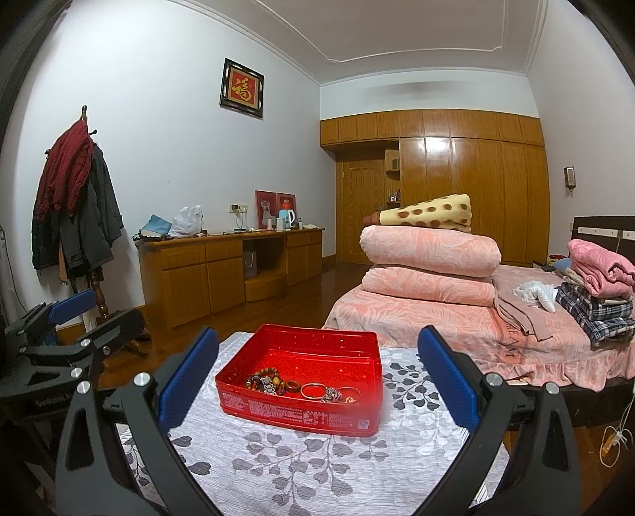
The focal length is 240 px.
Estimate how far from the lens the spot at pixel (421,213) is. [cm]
It's roughly 100.8 cm from the lens.
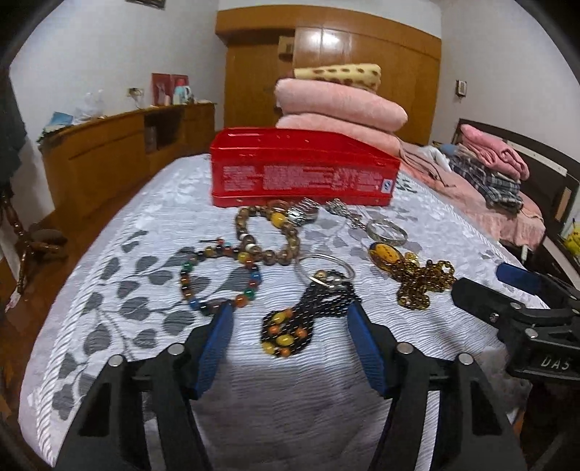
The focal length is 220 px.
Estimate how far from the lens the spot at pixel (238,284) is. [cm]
It's roughly 14.9 cm from the lens.
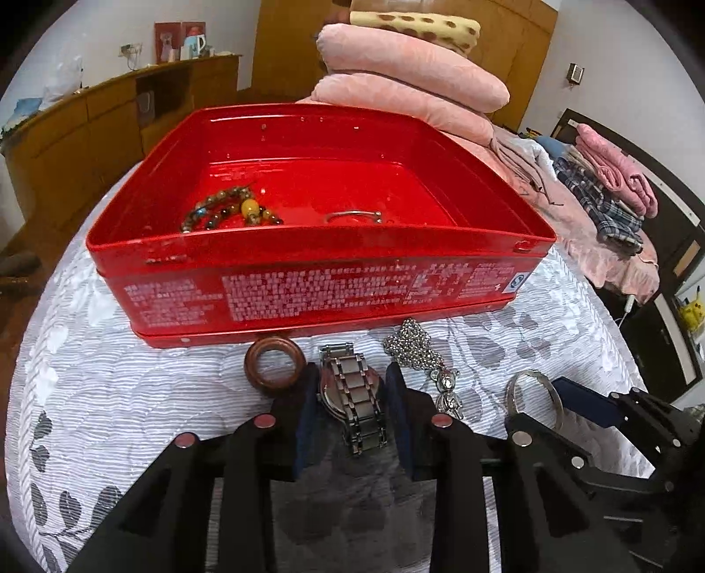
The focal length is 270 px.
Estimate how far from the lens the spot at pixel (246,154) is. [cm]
It's roughly 24.6 cm from the lens.
